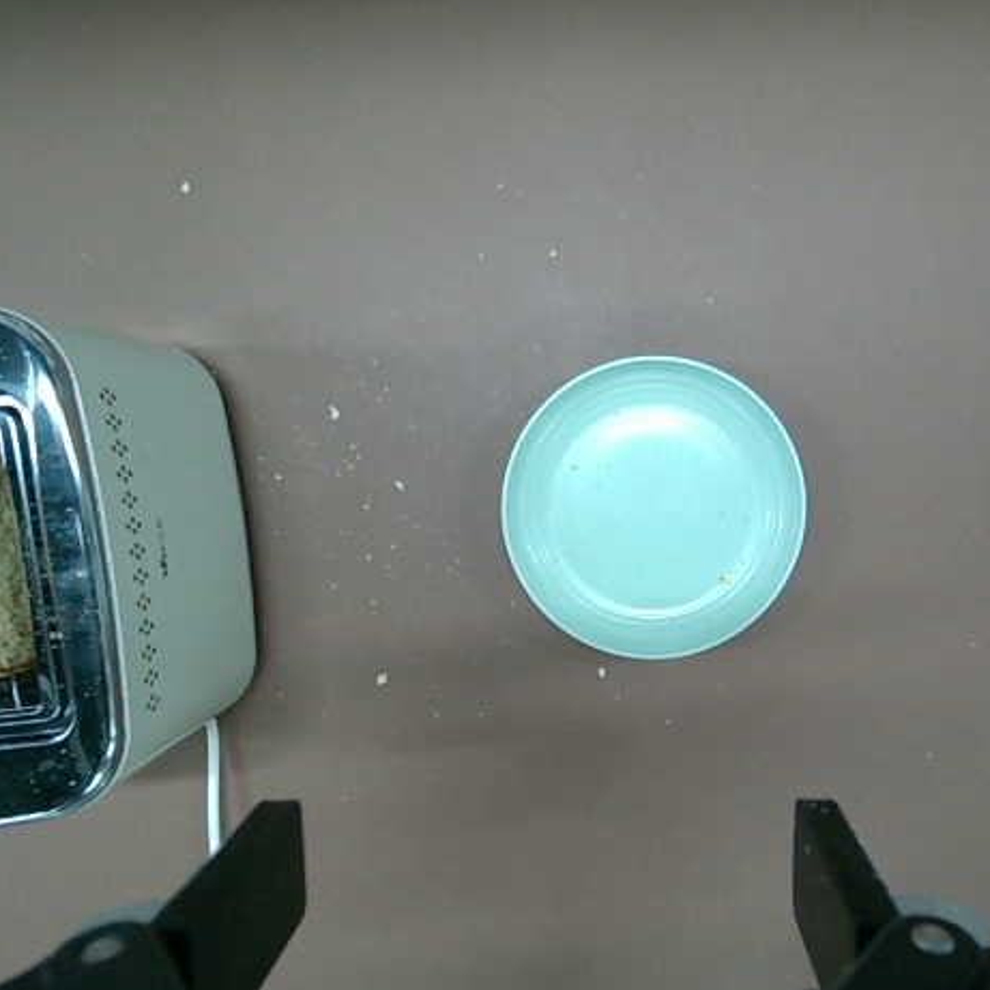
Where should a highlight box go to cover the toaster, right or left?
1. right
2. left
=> 2
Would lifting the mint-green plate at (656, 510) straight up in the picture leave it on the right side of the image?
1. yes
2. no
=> 1
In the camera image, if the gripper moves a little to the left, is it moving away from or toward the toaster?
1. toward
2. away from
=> 1
